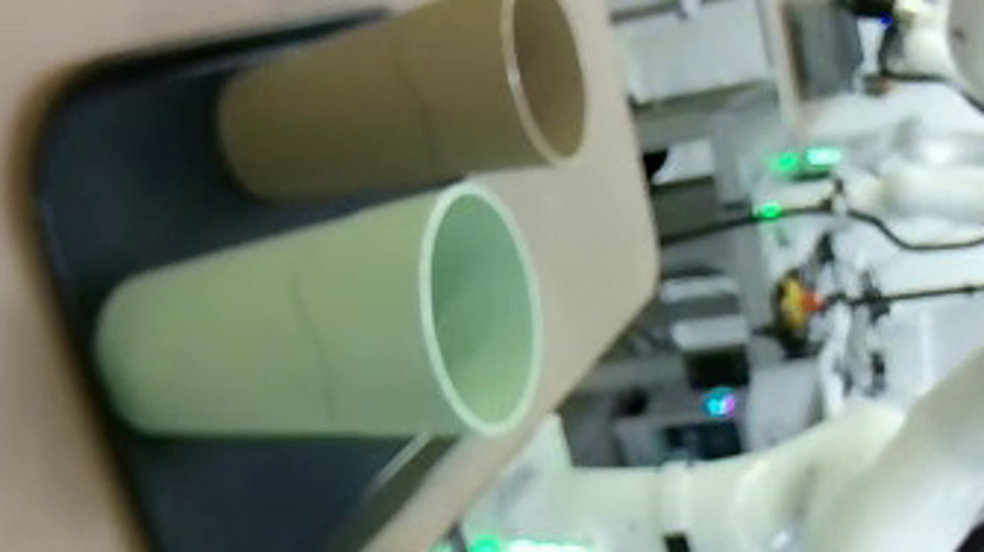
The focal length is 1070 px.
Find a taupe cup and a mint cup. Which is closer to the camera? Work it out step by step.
Taupe cup: at (459, 86), depth ≈ 41.4 cm
Mint cup: at (386, 321), depth ≈ 32.9 cm
Depths: 32.9 < 41.4
Answer: mint cup
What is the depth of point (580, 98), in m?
0.477
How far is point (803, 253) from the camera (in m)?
2.390
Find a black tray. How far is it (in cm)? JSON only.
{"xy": [248, 518], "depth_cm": 47.5}
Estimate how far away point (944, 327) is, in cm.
247.8
